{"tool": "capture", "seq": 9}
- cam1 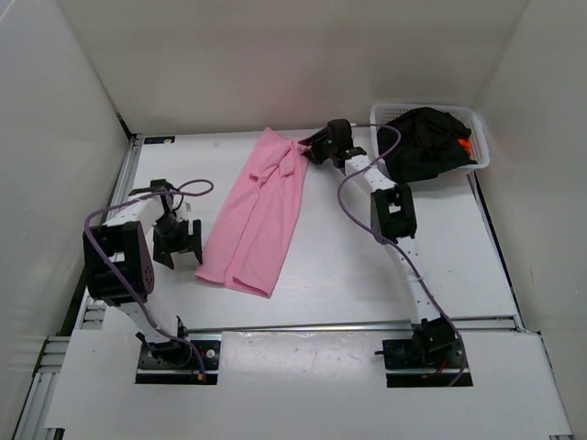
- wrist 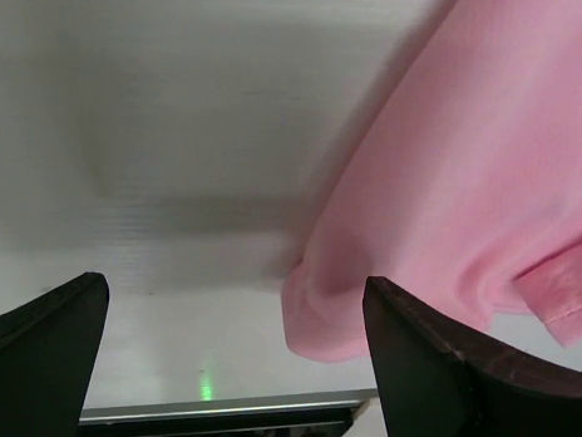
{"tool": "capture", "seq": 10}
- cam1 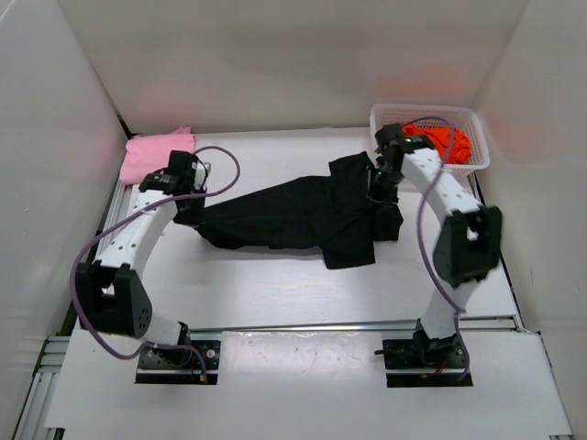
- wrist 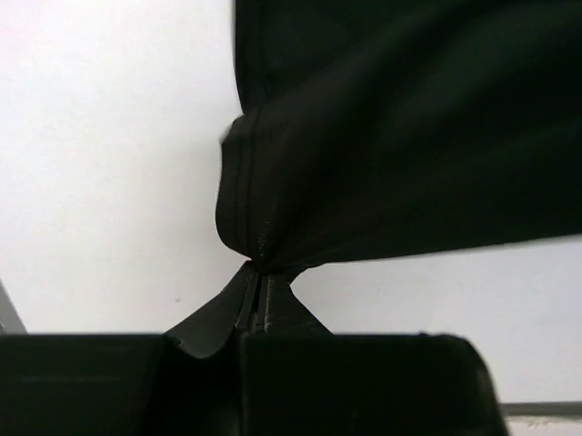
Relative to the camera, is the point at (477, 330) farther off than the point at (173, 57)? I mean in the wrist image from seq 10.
yes
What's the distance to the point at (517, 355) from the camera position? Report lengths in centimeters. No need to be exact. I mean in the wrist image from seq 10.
~32 centimeters
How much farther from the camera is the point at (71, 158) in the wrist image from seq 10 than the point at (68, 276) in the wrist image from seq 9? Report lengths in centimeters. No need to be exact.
9 centimeters
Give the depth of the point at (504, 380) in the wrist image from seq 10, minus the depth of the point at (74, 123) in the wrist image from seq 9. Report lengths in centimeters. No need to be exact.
21 centimeters
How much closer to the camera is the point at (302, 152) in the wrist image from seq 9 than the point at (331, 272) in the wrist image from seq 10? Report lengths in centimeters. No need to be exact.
15 centimeters
